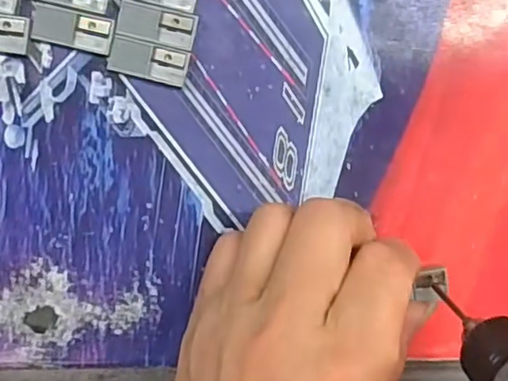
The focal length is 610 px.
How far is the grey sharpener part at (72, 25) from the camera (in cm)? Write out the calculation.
Endpoints: (31, 20), (112, 38)
Actual size ≈ 3.0 cm
Apparent size = √((112 − 31)² + (38 − 20)²) = 83 px
Distance from the camera = focal length × actual size / apparent size = 610 × 3.0 / 83 = 22.0 cm
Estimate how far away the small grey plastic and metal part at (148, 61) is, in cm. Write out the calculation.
Endpoints: (109, 51), (187, 71)
Actual size ≈ 2.9 cm
Apparent size = √((187 − 109)² + (71 − 51)²) = 81 px
Distance from the camera = focal length × actual size / apparent size = 610 × 2.9 / 81 = 21.8 cm
